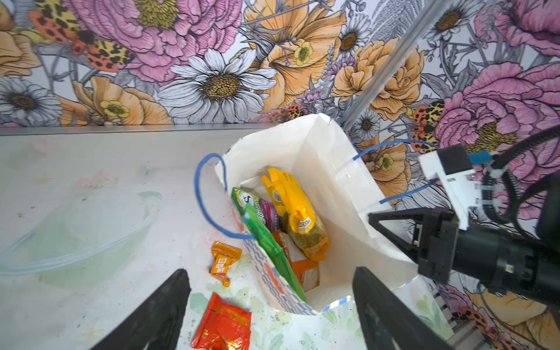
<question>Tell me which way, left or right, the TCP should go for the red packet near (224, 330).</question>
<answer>Left.</answer>
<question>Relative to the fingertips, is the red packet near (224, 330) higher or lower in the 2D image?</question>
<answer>Lower.</answer>
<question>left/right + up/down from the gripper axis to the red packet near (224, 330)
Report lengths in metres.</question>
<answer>0.088 m left, then 0.333 m down.</answer>
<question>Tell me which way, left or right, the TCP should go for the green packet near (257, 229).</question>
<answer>Left.</answer>
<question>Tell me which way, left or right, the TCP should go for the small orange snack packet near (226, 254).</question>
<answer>Left.</answer>
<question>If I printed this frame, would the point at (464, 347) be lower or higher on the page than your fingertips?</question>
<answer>Lower.</answer>
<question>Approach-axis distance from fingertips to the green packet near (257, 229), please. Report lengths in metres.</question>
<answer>0.201 m.</answer>
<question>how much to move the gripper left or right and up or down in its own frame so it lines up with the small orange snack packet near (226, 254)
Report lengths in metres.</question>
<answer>0.102 m left, then 0.276 m down.</answer>
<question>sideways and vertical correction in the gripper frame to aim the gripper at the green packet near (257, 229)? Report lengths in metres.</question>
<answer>0.024 m left, then 0.154 m down.</answer>
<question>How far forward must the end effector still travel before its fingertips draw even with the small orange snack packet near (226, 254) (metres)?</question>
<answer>0.258 m.</answer>
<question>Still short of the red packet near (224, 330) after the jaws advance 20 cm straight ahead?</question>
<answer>Nope.</answer>
